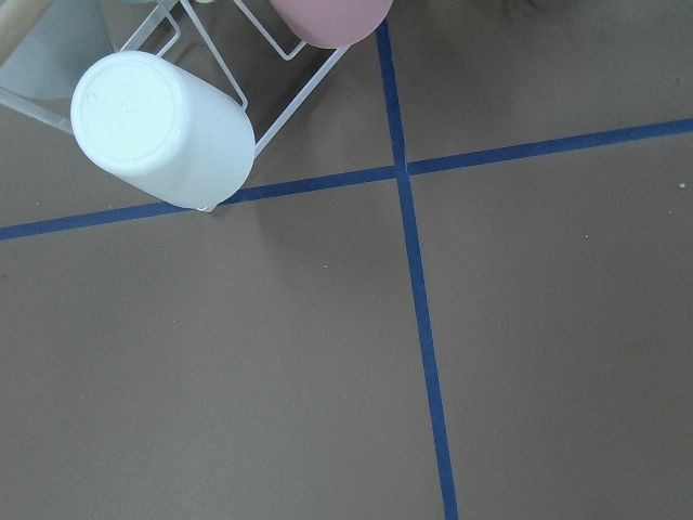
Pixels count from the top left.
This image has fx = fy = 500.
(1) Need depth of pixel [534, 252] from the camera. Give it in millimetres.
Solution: 375 mm.
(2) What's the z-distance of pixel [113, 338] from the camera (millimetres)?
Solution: 405 mm.
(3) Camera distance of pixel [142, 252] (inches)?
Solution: 15.8 in.
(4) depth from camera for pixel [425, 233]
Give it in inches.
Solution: 15.1 in.
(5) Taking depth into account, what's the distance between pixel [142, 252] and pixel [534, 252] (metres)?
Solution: 0.304 m.
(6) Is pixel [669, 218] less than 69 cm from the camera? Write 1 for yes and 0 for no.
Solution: 1
